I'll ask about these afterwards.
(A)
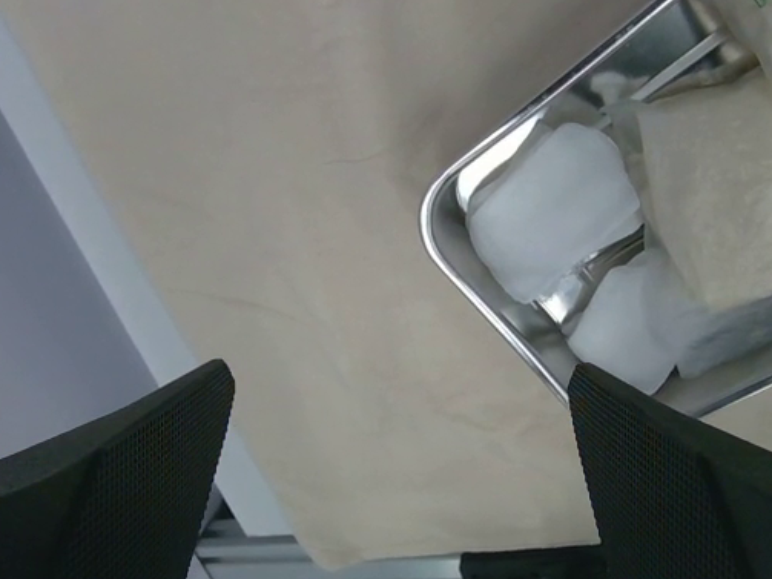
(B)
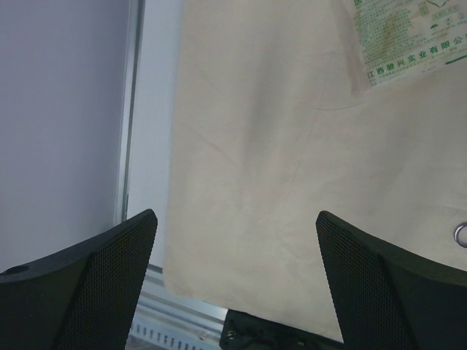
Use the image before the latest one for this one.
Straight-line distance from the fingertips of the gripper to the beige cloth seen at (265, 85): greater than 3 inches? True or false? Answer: true
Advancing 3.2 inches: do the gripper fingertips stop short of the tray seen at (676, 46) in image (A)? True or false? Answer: true
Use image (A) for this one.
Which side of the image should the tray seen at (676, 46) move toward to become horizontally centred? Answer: left
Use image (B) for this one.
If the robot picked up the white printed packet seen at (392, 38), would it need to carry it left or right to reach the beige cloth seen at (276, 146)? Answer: left
